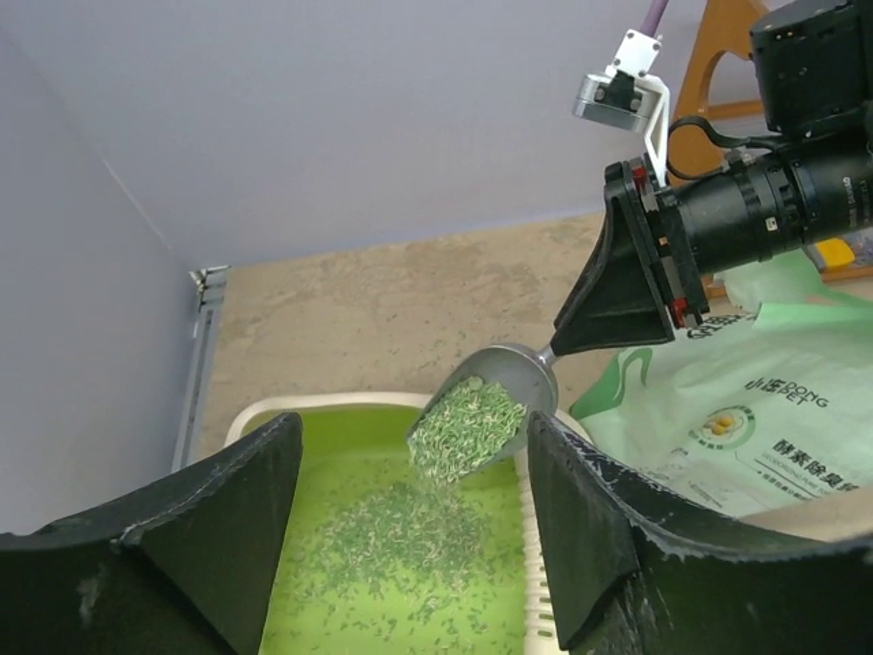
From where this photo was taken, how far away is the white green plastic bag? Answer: 385 millimetres
